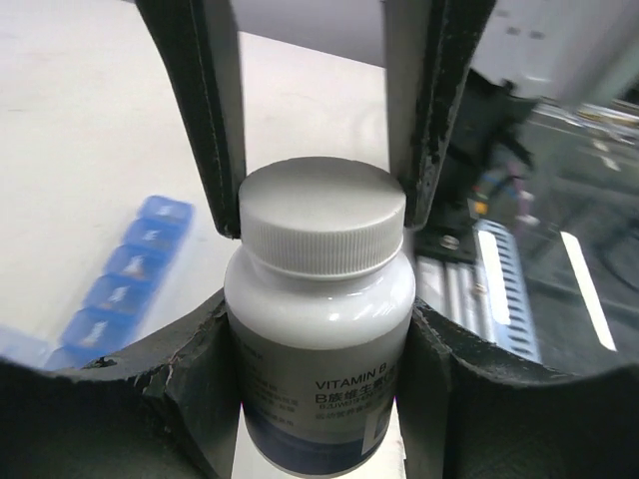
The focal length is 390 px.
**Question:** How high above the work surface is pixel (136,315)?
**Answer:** 0.021 m.

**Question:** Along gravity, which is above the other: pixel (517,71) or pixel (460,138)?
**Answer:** Pixel (517,71).

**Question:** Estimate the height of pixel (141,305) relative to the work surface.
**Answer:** 0.021 m.

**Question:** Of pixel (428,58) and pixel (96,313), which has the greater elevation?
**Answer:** Pixel (428,58).

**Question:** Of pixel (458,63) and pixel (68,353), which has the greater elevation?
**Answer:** Pixel (458,63).

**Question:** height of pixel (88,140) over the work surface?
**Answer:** 0.000 m.

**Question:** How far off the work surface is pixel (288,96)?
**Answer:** 0.000 m.

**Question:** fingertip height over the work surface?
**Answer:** 0.161 m.

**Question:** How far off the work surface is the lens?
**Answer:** 0.287 m.

